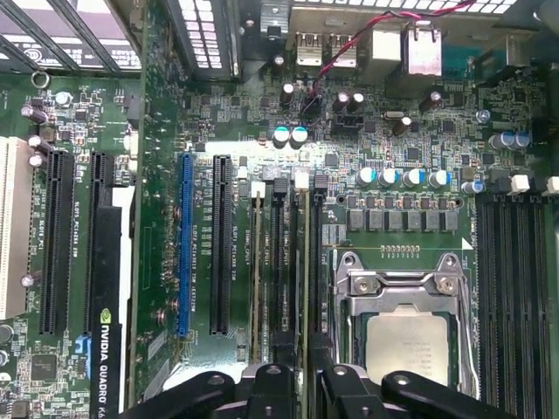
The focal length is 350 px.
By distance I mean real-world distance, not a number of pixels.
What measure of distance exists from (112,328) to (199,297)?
0.235 ft

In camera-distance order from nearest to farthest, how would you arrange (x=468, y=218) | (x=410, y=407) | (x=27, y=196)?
1. (x=410, y=407)
2. (x=27, y=196)
3. (x=468, y=218)

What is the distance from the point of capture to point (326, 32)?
0.564ft

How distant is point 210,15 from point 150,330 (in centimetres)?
11.9

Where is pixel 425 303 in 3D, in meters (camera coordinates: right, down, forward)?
(0.077, 0.046, 0.180)

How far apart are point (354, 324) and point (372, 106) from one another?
118 millimetres

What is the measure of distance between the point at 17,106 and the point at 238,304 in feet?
0.507

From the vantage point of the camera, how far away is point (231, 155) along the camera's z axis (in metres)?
0.184

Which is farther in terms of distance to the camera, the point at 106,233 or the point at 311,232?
the point at 311,232

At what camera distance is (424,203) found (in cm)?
18.9

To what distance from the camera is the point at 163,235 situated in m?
0.137

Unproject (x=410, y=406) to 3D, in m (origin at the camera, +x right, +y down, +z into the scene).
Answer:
(0.038, 0.055, 0.098)

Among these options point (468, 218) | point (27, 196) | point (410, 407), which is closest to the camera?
point (410, 407)

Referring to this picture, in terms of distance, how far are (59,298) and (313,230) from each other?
132mm

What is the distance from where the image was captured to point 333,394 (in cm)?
9.7

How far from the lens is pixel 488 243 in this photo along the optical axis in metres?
0.187

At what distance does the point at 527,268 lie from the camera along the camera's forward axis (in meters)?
0.189

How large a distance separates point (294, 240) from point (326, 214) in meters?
0.022

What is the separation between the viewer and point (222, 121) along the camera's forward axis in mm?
186

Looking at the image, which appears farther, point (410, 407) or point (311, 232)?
point (311, 232)

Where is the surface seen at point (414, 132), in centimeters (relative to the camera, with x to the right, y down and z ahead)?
(7.6, -4.6, 19.2)

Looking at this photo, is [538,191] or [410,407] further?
[538,191]

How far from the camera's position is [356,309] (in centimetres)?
17.7
